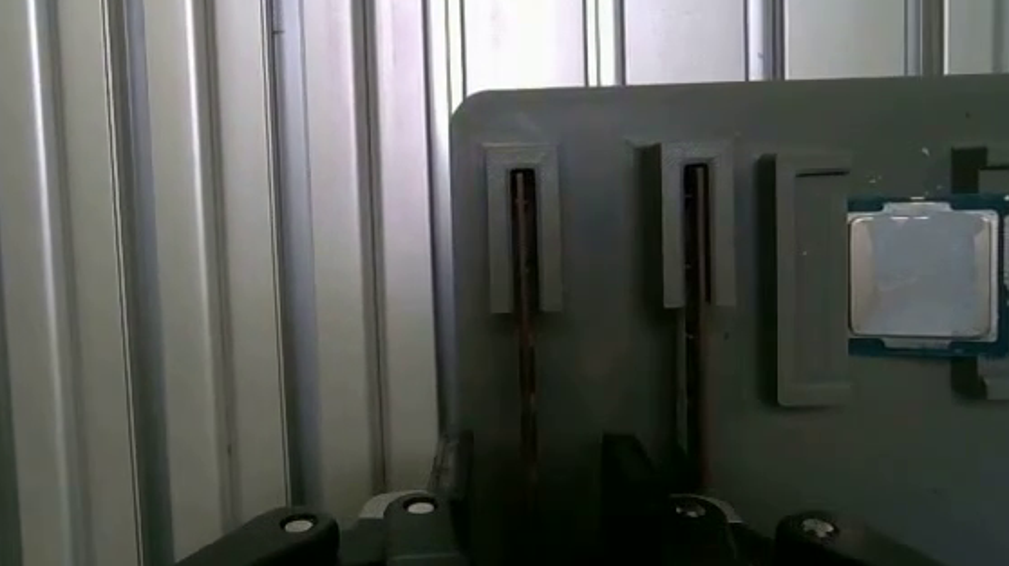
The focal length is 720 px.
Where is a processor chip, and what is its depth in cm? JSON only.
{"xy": [928, 257], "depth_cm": 16.0}
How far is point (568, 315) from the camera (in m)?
0.168
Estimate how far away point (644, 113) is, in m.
0.166
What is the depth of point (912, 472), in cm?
17.1
